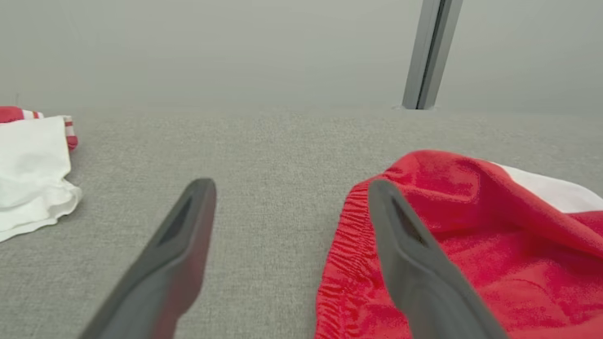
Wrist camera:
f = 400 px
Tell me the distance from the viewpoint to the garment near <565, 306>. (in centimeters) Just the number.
19.1
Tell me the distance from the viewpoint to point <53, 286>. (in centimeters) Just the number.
21.3
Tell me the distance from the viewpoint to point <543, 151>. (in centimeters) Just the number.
36.1
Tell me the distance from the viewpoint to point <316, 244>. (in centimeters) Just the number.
24.4
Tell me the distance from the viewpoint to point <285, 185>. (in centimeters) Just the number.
29.5
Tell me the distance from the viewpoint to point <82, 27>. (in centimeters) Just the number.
64.3
